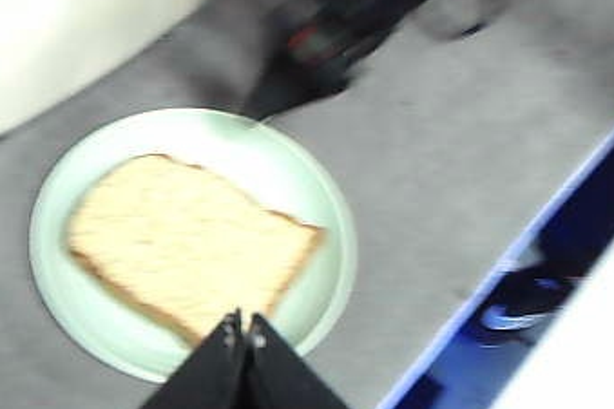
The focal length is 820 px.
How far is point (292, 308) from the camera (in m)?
0.52
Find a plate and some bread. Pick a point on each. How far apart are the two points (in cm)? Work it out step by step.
Plate: at (256, 156), depth ≈ 58.2 cm
Bread: at (163, 228), depth ≈ 53.6 cm
Offset in the image plane ≈ 7.8 cm
Depth offset = 58.2 − 53.6 = 4.6 cm
Straight-line distance = √(offset in the image plane² + depth offset²) = √(7.8² + 4.6²) = 9.1 cm
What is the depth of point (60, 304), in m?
0.51
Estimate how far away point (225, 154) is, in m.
0.58
